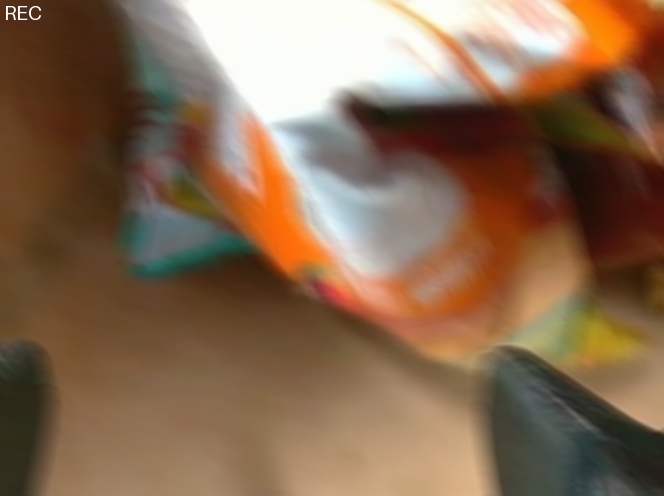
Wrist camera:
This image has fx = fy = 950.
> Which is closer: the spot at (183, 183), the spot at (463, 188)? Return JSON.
{"estimate": "spot at (463, 188)"}
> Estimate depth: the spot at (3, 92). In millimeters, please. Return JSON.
{"estimate_mm": 255}
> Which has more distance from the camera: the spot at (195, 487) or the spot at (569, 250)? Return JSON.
{"estimate": "spot at (195, 487)"}
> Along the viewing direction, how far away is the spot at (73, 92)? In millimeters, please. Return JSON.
{"estimate_mm": 285}
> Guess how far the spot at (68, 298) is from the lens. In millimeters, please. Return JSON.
{"estimate_mm": 285}
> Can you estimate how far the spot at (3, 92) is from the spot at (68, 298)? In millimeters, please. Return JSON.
{"estimate_mm": 66}
